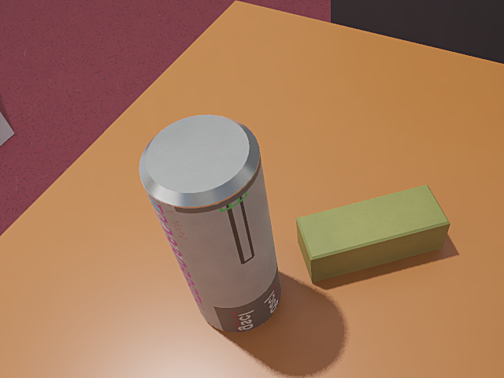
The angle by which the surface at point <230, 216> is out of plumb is 0 deg.
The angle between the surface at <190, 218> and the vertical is 0 deg.
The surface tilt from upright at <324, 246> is 90 deg.
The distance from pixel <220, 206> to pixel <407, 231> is 0.141m.
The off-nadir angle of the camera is 39 deg.
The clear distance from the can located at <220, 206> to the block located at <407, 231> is 0.019m.
